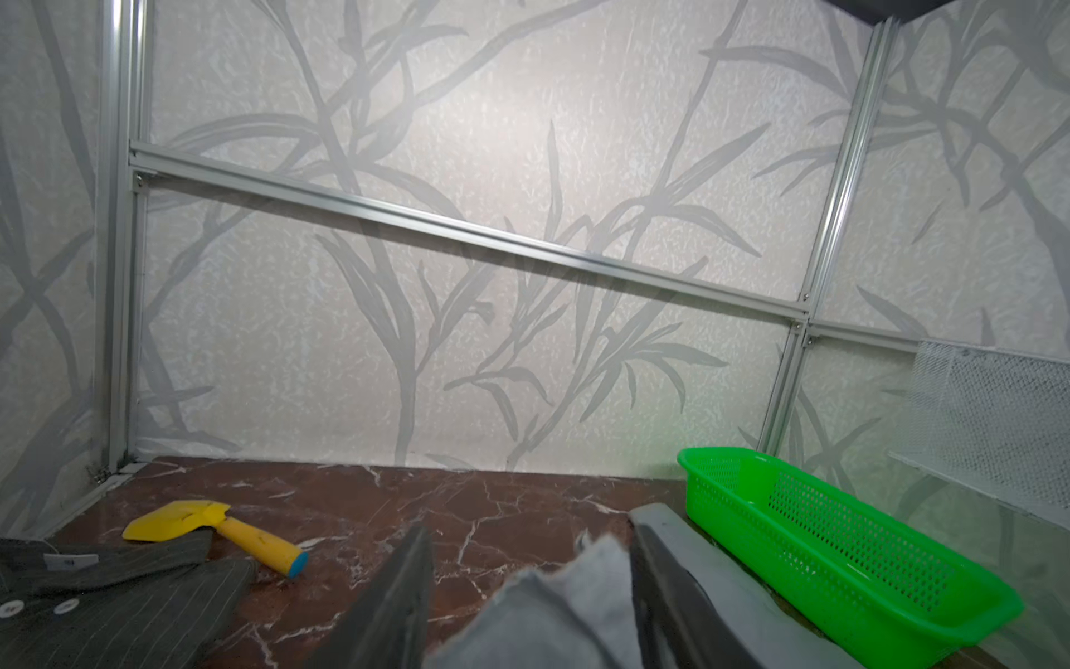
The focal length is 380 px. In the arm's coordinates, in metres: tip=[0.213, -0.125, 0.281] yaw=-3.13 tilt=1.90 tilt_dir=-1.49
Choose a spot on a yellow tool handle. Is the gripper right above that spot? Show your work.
Yellow tool handle: at (262, 544)
Spot straight below the gripper: below the image
Gap right in the image ≈ -0.239 m
Gap up in the image ≈ 0.284 m
Image right, in the arm's axes = (cos(yaw), sin(yaw)) = (cos(-3.13), sin(-3.13)) = (-1.000, -0.012)
Image up, in the arm's axes = (-sin(yaw), cos(yaw)) = (0.012, -1.000)
Move = gap right · image right + gap up · image up = -0.239 · (-1.000, -0.012) + 0.284 · (0.012, -1.000) = (0.242, -0.281) m
New position = tip + move = (0.213, -0.125) + (0.242, -0.281) = (0.455, -0.406) m
Length of the move = √(0.242² + (-0.281)²) = 0.371 m
Lined up (within 0.02 m)? 0.371 ≥ 0.02, so no
